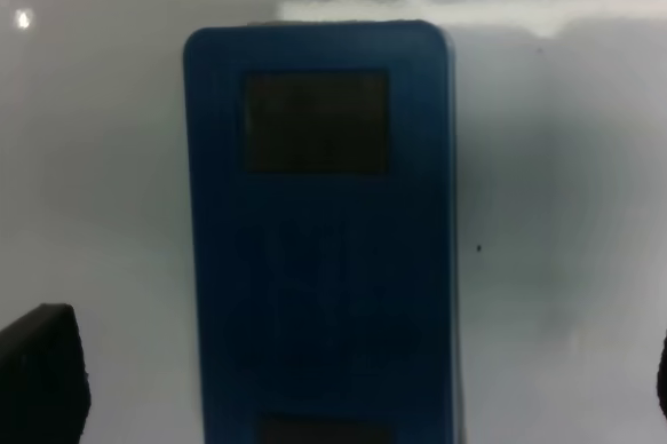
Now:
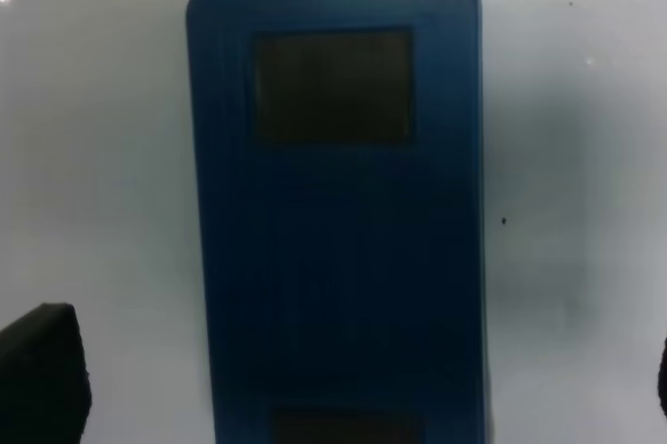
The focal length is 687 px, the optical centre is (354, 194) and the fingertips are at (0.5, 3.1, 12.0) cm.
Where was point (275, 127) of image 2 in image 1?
[261, 156]
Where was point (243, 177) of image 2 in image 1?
[230, 202]
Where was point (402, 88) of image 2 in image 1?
[378, 124]
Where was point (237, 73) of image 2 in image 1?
[227, 107]
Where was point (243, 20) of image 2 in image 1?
[234, 59]
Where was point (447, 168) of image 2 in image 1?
[418, 195]
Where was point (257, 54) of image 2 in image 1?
[246, 90]
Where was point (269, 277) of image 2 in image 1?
[252, 294]
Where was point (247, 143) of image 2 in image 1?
[235, 170]
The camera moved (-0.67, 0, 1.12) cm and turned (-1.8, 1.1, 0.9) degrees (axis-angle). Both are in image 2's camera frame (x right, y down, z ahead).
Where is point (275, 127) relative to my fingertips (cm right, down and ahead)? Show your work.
In image 1: (261, 156)
Lens distortion: small
With the camera's turn undone = (261, 156) rotated by (1.8, -1.1, -0.9) degrees = (247, 136)
Parallax in x = 247 − 275 = -28 px
Pixels from centre = 247 − 354 = -107 px
Depth = (focal length × move right − pixels from centre × move ahead) ÷ parallax = (687 × (-0.67) − (-107) × 1.12) ÷ (-28) = (-460.29 − (-119.84)) ÷ (-28) = -340.45 ÷ (-28) = 12.2 cm
Right of the camera = (x − centre x) × depth ÷ focal length = (275 − 354) × 12.2 ÷ 687 = -1.4 cm
Down from the camera = (y − centre y) × depth ÷ focal length = (127 − 194) × 12.2 ÷ 687 = -1.2 cm
Offset = (right, down, depth) − fingertips = (-1.4, -1.2, 12.2) − (0.5, 3.1, 12.0) = (-1.9, -4.3, 0.2) cm
Between the fingers? no
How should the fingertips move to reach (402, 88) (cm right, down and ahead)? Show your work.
In image 1: (378, 124)
Lens distortion: small
With the camera's turn undone = (378, 124) rotated by (1.8, -1.1, -0.9) degrees = (364, 102)
Parallax in x = 364 − 402 = -38 px
Pixels from centre = 364 − 354 = 10 px
Depth = (focal length × move right − pixels from centre × move ahead) ÷ parallax = (687 × (-0.67) − 10 × 1.12) ÷ (-38) = (-460.29 − 11.2) ÷ (-38) = -471.49 ÷ (-38) = 12.4 cm
Right of the camera = (x − centre x) × depth ÷ focal length = (402 − 354) × 12.4 ÷ 687 = 0.9 cm
Down from the camera = (y − centre y) × depth ÷ focal length = (88 − 194) × 12.4 ÷ 687 = -1.9 cm
Offset = (right, down, depth) − fingertips = (0.9, -1.9, 12.4) − (0.5, 3.1, 12.0) = (0.4, -5.0, 0.4) cm
Between the fingers? no
